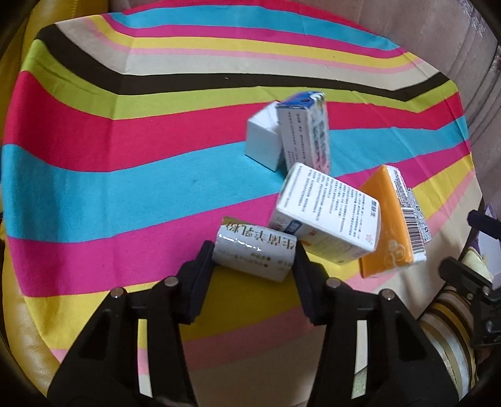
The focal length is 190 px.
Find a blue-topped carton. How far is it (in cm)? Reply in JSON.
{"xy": [305, 135], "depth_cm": 10.9}
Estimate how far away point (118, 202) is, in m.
0.127
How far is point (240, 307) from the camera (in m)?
0.105
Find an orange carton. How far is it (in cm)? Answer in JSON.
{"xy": [388, 225], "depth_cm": 9.9}
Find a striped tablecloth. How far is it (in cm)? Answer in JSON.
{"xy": [110, 188], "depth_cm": 13.0}
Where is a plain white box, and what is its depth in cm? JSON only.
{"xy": [262, 144], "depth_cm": 14.3}
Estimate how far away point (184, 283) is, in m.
0.077
